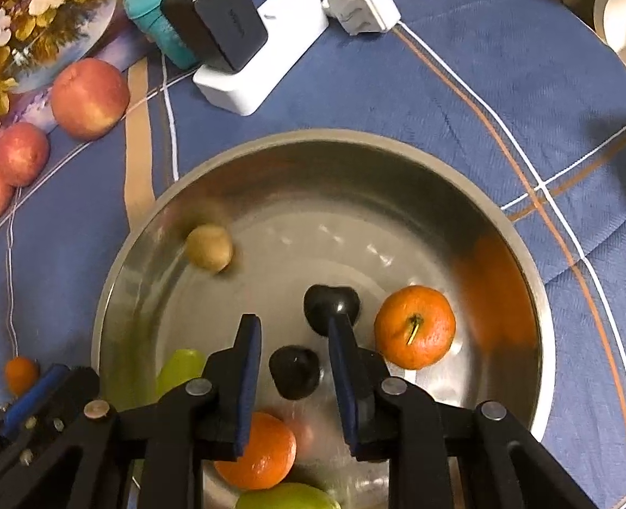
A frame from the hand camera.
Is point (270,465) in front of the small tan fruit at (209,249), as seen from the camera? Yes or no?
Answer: yes
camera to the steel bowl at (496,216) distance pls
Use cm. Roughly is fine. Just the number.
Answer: 13
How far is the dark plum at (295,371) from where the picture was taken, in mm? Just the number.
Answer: 142
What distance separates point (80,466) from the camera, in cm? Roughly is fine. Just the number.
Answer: 5
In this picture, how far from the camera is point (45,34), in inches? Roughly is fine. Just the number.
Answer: 8
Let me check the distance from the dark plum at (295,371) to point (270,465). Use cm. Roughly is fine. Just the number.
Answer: 5
